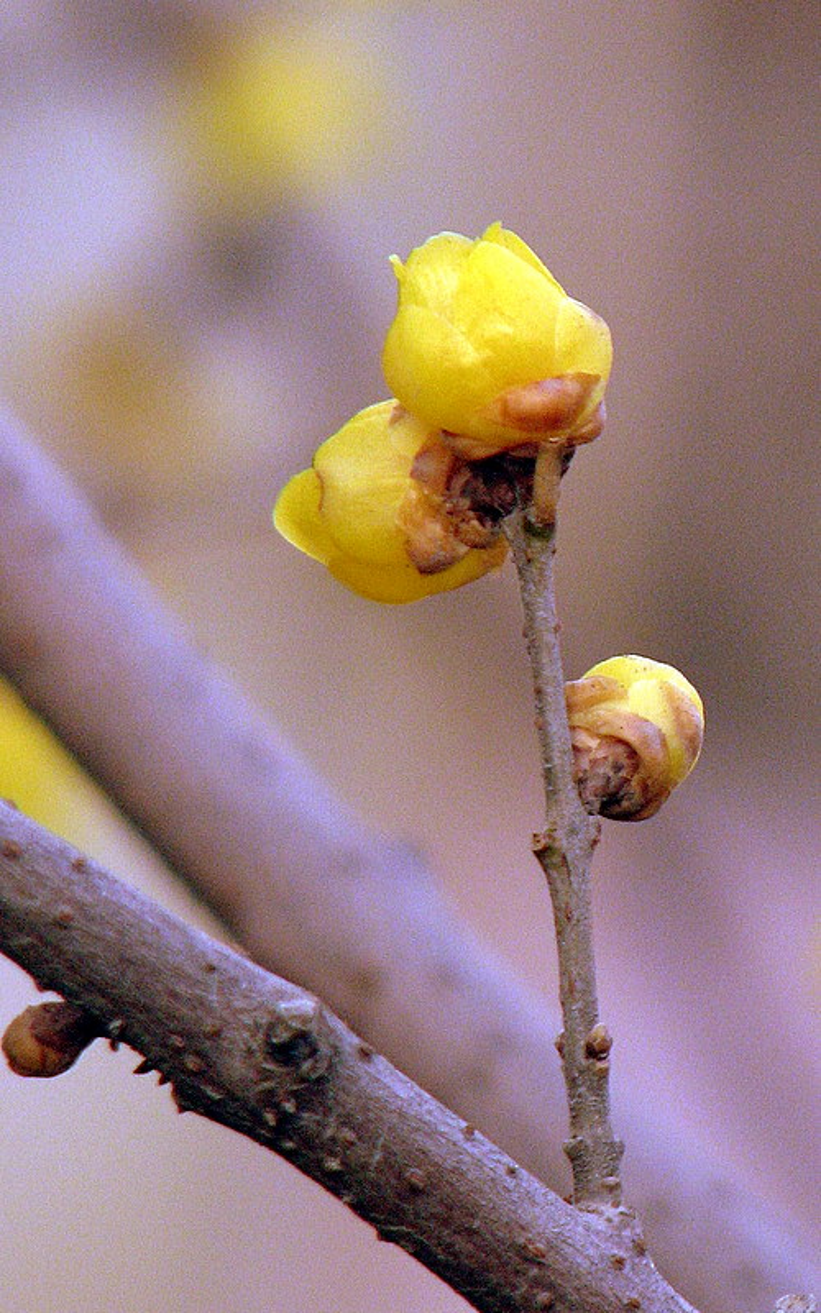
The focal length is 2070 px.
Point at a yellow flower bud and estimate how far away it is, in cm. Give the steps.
Pixel: (495, 347)
Edges: (394, 256), (591, 437)
Apparent size = sqrt((591 - 394)^2 + (437 - 256)^2) = 268 px
Real size ≈ 1.7 cm
Distance from the camera = focal length * real size / apparent size = 2070 * 1.7 / 268 = 13.1 cm
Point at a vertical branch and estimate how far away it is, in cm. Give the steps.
Pixel: (565, 880)
Edges: (521, 511), (600, 1205)
Apparent size = sqrt((600 - 521)^2 + (1205 - 511)^2) = 698 px
Real size ≈ 4.6 cm
Distance from the camera = focal length * real size / apparent size = 2070 * 4.6 / 698 = 13.6 cm
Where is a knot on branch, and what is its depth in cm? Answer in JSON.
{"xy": [298, 1041], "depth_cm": 12.5}
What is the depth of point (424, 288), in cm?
13.3
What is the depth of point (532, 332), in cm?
13.4
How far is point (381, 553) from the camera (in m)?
0.145
